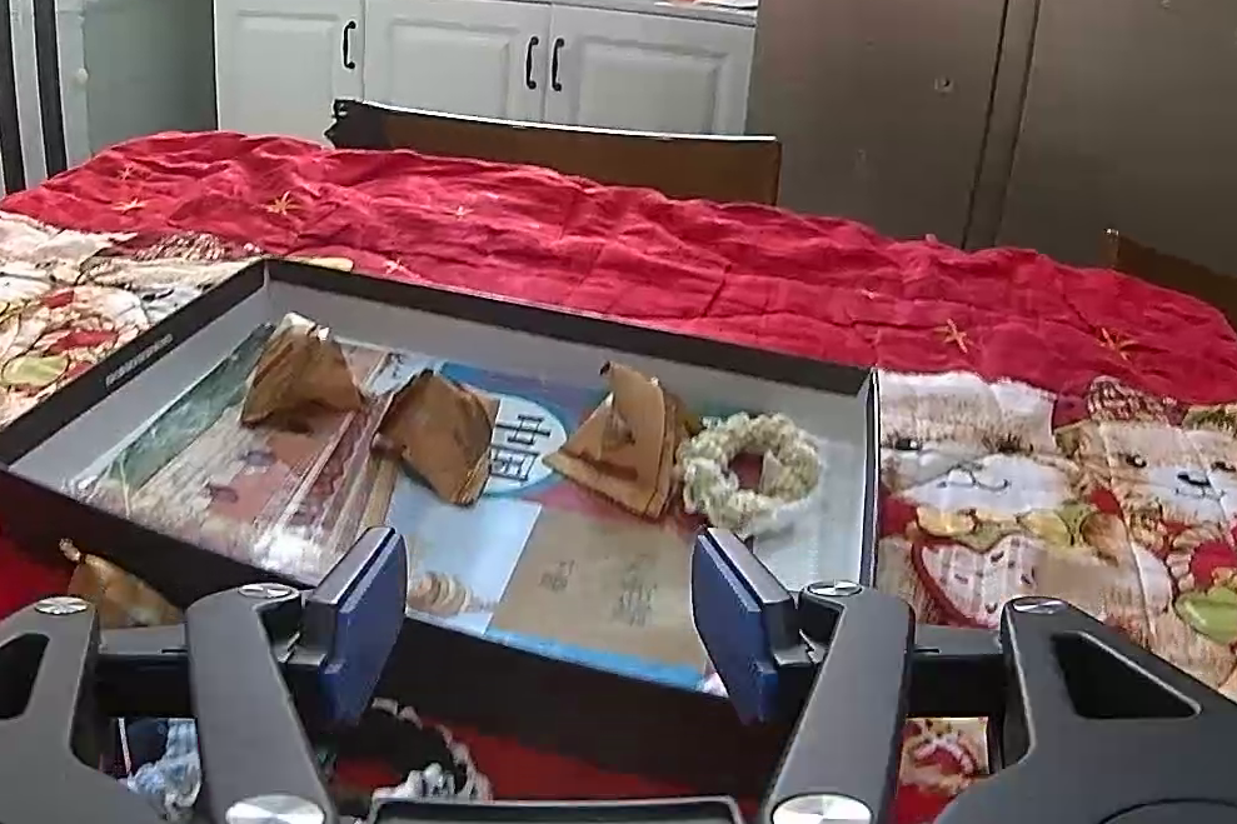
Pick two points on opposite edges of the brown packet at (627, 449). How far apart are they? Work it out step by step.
Actual size ≈ 5.0 cm
Endpoints: (601, 494), (665, 389)
Size in the image = √((665 − 601)² + (494 − 389)²) = 123 px
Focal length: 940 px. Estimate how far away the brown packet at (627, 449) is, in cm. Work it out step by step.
Depth = focal length × actual size ÷ size in the image = 940 × 5.0 ÷ 123 = 38.2 cm
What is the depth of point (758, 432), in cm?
38.7
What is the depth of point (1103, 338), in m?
0.54
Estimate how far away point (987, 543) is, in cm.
34.9
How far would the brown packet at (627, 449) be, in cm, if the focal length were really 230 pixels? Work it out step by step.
Depth = focal length × actual size ÷ size in the image = 230 × 5.0 ÷ 123 = 9.3 cm
